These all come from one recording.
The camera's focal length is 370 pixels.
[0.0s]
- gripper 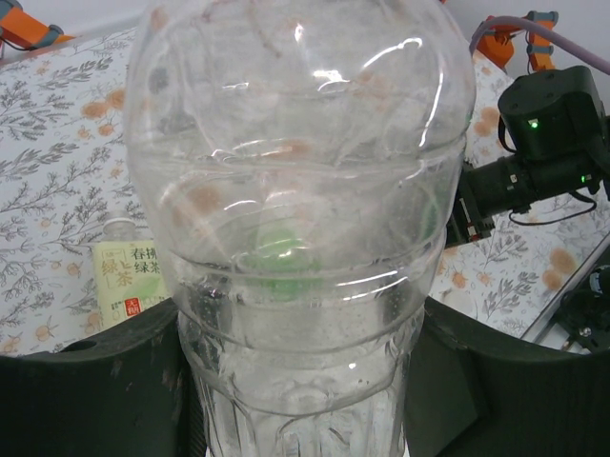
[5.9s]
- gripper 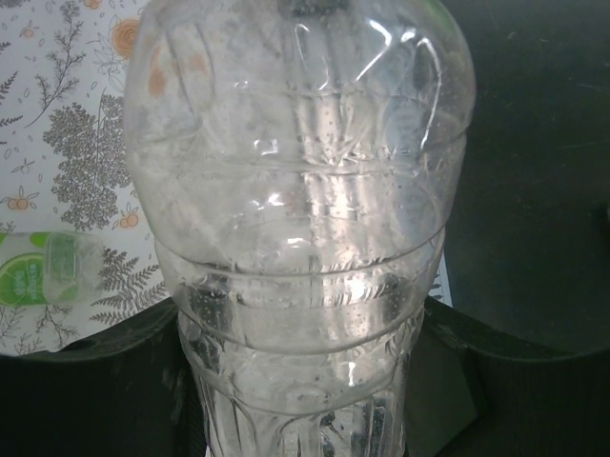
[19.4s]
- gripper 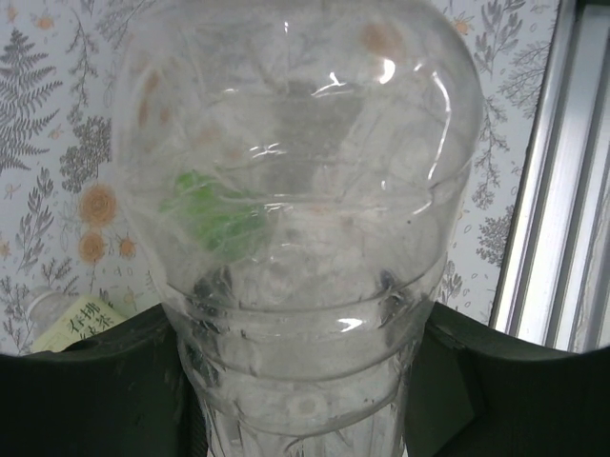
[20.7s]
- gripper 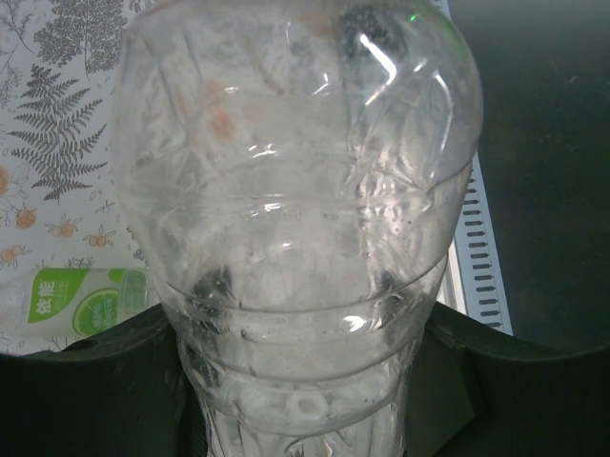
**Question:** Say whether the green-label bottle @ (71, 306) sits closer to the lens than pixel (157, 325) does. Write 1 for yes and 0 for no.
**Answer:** 0

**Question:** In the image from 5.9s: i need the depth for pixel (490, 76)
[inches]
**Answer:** The z-distance from the camera to pixel (490, 76) is 16.1 inches.

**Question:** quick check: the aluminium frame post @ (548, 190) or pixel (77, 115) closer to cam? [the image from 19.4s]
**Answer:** Of the aluminium frame post @ (548, 190) and pixel (77, 115), the camera is closer to the aluminium frame post @ (548, 190).

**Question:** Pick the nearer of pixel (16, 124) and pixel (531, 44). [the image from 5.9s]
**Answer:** Between pixel (16, 124) and pixel (531, 44), the one closer to the camera is pixel (16, 124).

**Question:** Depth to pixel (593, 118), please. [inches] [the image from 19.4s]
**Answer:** Judging by eye, pixel (593, 118) is 12.4 inches from the camera.

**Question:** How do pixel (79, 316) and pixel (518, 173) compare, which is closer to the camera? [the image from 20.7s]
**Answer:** Of pixel (79, 316) and pixel (518, 173), the shallower in depth is pixel (79, 316).

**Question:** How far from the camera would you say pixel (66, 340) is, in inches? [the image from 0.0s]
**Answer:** From where the picture was taken, pixel (66, 340) is about 14.7 inches away.

